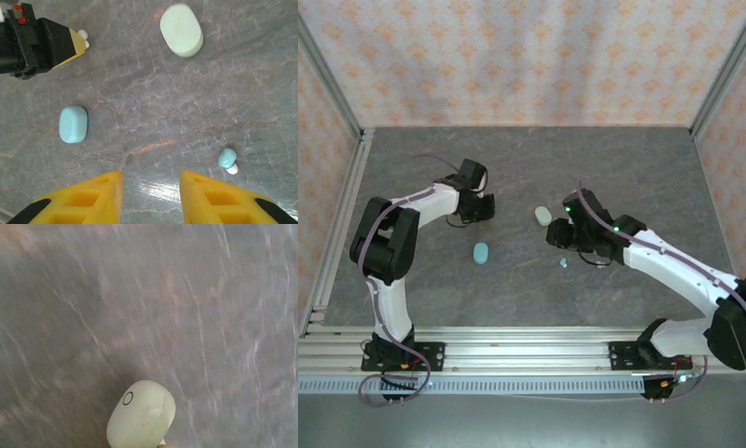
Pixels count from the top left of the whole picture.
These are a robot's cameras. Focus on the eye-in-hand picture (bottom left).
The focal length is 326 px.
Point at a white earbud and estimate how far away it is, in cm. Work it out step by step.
Pixel: (141, 418)
Edges: (115, 407), (166, 432)
Size in the image = √((166 − 115)² + (432 − 407)²) = 57 px
Physical size ≈ 1.5 cm
Distance from the camera = focal length × physical size / size in the image = 326 × 1.5 / 57 = 8.6 cm
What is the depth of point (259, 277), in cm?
10.8
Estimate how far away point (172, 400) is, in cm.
8.9
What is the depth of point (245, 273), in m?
0.106
